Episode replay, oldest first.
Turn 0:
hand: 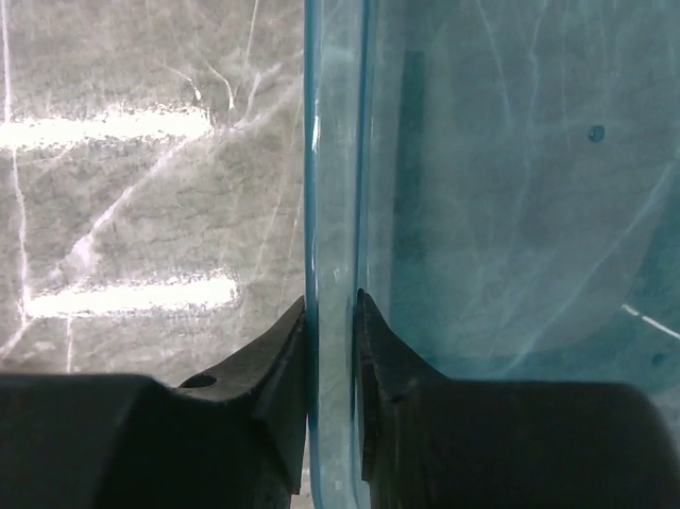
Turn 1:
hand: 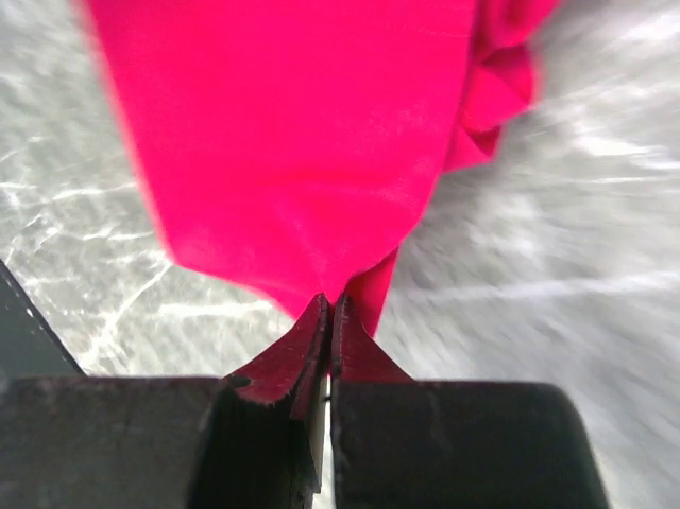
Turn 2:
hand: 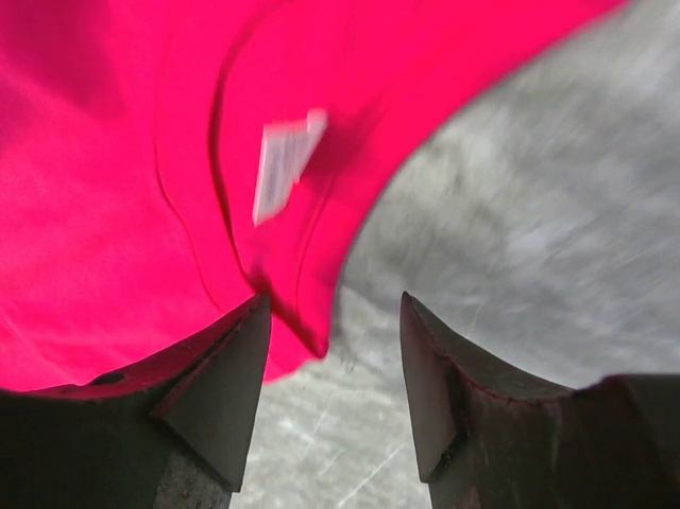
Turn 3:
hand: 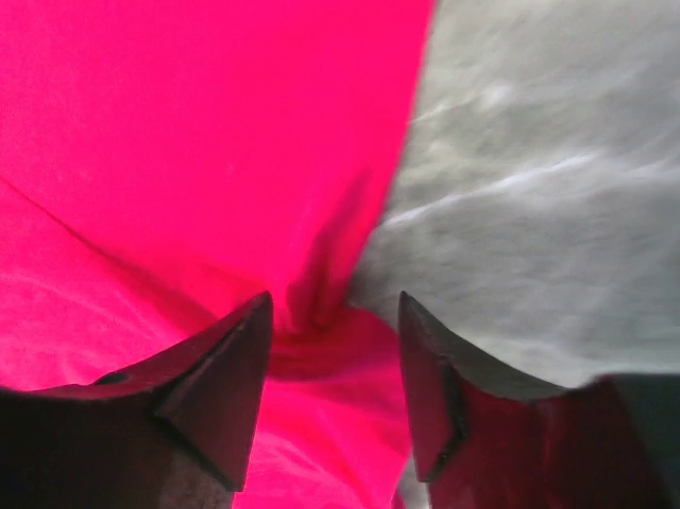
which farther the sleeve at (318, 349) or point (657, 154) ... The sleeve at (318, 349).
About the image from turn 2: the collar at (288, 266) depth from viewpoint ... 17.1 centimetres.
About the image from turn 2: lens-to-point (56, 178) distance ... 17.6 centimetres.
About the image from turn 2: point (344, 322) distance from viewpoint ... 18.4 centimetres.
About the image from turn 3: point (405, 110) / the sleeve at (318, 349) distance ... 9.6 centimetres.
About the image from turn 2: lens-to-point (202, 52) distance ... 13.5 centimetres.
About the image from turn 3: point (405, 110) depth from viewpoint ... 13.2 centimetres.
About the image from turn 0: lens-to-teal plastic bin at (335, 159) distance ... 18.4 centimetres.
